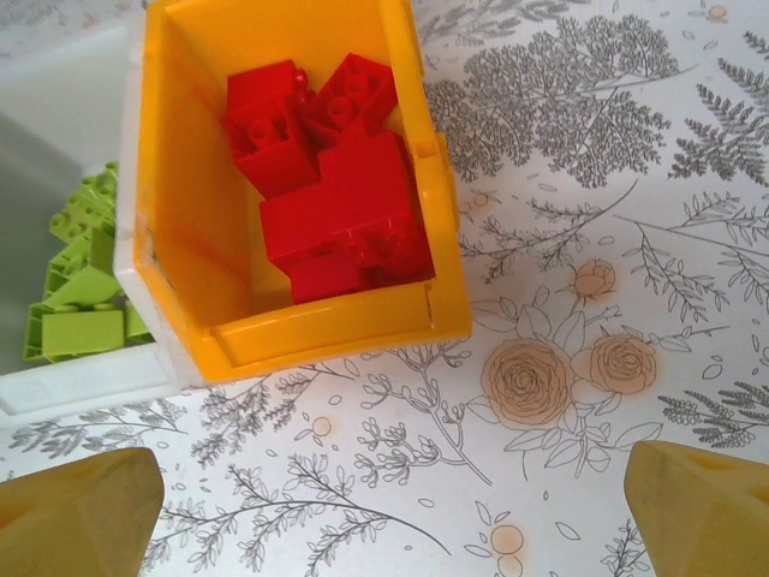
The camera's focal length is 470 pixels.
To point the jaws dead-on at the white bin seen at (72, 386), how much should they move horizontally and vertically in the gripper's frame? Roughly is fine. Left 148 millimetres; down 61 millimetres.
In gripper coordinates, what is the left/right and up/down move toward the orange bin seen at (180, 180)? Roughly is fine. Left 92 millimetres; up 27 millimetres.
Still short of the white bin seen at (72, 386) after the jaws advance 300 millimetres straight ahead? No.
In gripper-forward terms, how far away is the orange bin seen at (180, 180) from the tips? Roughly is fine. 139 millimetres.
